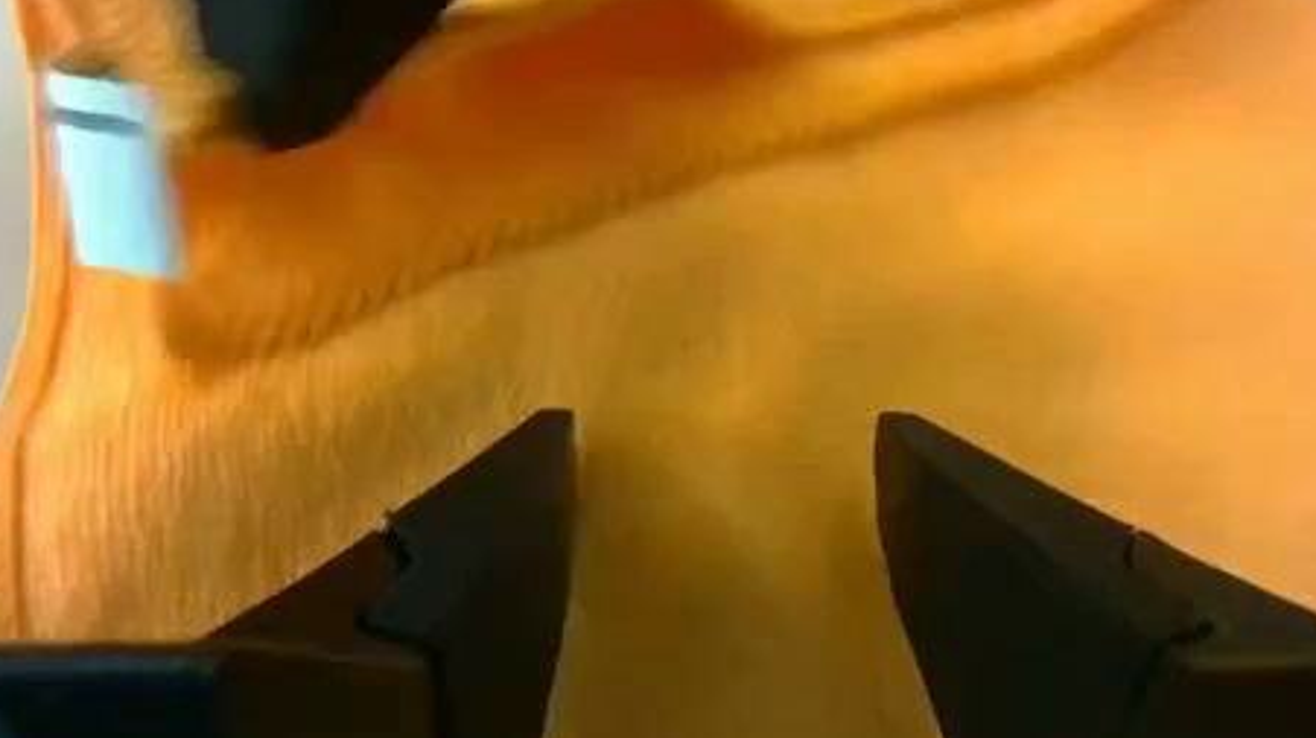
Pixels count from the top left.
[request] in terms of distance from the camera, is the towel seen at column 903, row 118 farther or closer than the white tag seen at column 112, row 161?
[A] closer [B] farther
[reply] [B]
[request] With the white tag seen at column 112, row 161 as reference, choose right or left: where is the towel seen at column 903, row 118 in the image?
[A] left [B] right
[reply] [B]
